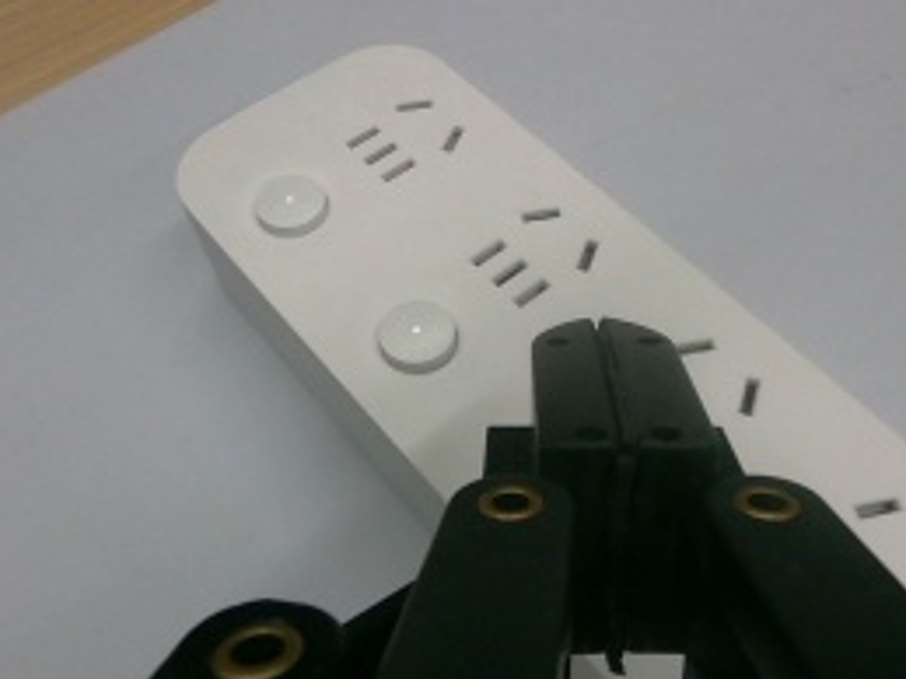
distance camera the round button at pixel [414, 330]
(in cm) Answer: 14.1 cm
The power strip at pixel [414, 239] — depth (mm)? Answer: 154 mm
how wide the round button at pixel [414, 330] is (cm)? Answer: 1.4 cm
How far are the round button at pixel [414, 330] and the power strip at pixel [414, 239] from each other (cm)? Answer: 2.3 cm
